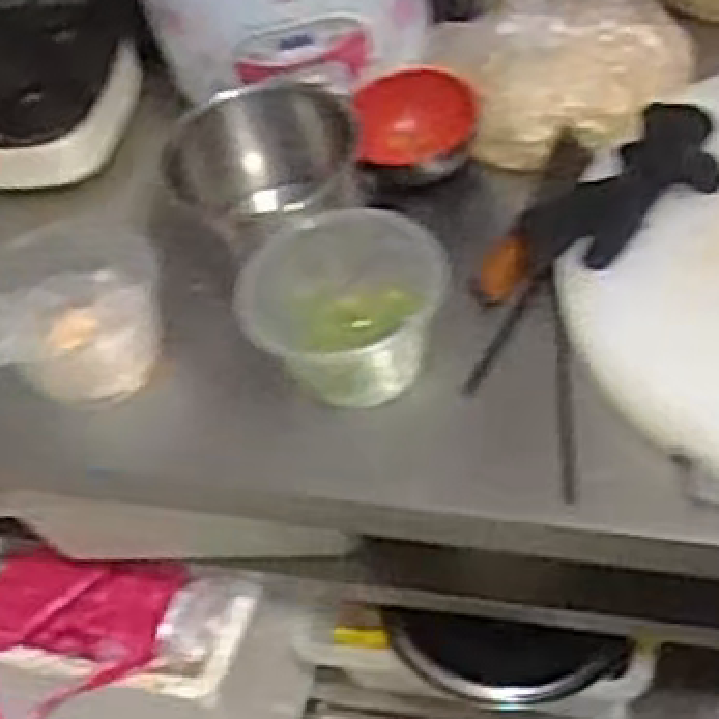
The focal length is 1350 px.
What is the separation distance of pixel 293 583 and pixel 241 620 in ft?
0.194

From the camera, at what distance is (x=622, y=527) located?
0.883 m

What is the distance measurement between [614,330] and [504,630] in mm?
376

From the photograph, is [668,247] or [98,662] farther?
[98,662]

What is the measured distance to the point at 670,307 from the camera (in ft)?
3.113

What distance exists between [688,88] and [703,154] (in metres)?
0.069

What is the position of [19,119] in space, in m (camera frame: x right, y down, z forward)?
(-0.278, -0.196, 1.175)

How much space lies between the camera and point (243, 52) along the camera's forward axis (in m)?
1.085

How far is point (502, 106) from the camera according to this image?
1071 millimetres

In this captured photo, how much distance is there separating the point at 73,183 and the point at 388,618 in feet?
1.550

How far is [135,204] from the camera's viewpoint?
104.2 centimetres

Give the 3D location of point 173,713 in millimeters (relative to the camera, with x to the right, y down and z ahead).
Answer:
(-189, 360, 1375)

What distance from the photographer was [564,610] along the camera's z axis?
1169 millimetres

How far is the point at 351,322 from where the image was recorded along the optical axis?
0.989m

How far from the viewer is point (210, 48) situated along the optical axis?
3.577 ft

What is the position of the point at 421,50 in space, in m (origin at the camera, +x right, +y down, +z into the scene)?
(0.053, -0.252, 1.137)

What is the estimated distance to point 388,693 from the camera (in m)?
1.430

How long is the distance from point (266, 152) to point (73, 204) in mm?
187

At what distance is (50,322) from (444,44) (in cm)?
38.1
